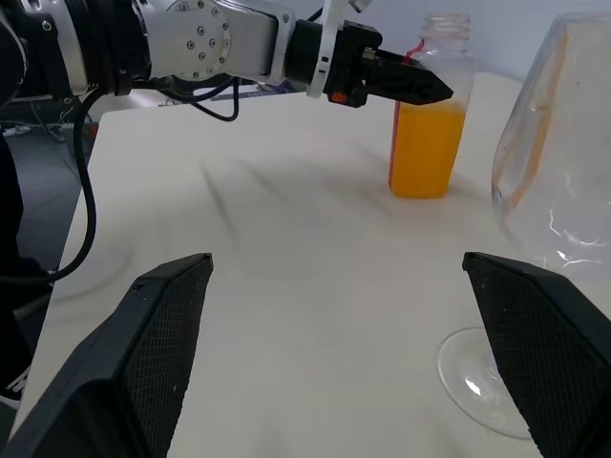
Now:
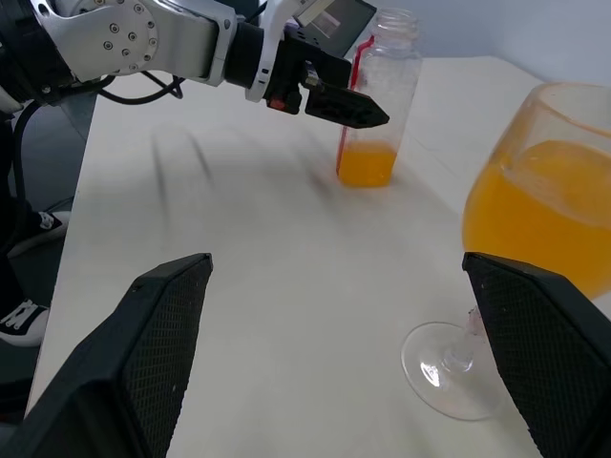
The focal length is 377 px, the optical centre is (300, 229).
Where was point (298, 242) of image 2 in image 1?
[314, 255]
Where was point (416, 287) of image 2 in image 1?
[447, 290]
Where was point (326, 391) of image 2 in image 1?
[356, 408]
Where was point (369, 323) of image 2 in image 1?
[399, 331]
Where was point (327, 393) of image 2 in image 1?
[358, 410]
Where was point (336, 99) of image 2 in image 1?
moved
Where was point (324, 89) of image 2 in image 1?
moved
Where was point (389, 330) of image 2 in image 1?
[421, 337]
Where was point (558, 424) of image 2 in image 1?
on the gripper
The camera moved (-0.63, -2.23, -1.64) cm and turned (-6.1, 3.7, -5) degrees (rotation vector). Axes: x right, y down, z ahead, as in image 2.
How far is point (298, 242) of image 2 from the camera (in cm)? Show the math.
Match in image 1: (314, 255)
Lens distortion: small
Corrected for the turn = (314, 255) rotated by (6.1, -3.7, 5) degrees = (289, 215)
Disparity in y = 215 - 242 = -27 px
Pixels from centre = 215 - 229 = -14 px
Depth = (focal length × move down - pixels from centre × move ahead) / disparity = (377 × (-2.23) - (-14) × (-1.64)) / (-27) = (-840.71 - 22.96) / (-27) = -863.67 / (-27) = 32.0 cm
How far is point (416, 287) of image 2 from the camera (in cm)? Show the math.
Match in image 1: (447, 290)
Lens distortion: small
Corrected for the turn = (447, 290) rotated by (6.1, -3.7, 5) degrees = (414, 260)
Disparity in y = 260 - 287 = -27 px
Pixels from centre = 260 - 229 = 31 px
Depth = (focal length × move down - pixels from centre × move ahead) / disparity = (377 × (-2.23) - 31 × (-1.64)) / (-27) = (-840.71 - (-50.84)) / (-27) = -789.87 / (-27) = 29.3 cm
